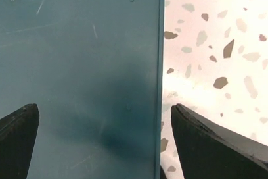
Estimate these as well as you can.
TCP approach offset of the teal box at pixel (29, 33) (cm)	7
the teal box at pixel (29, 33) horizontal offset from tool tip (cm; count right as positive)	-6
